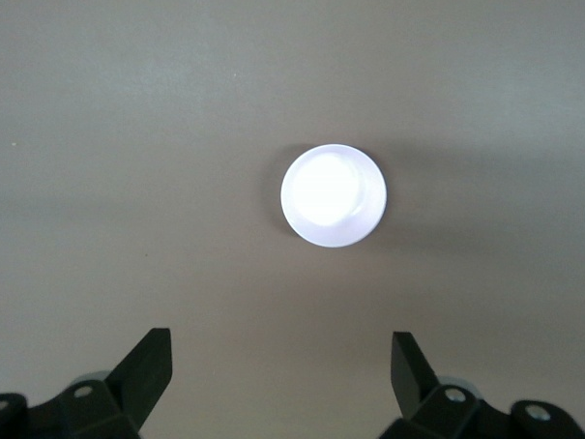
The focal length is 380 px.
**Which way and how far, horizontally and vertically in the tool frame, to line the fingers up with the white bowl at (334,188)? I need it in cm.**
Right by 4.4 cm, then up by 6.4 cm.

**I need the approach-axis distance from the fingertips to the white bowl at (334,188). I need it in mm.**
About 293 mm.

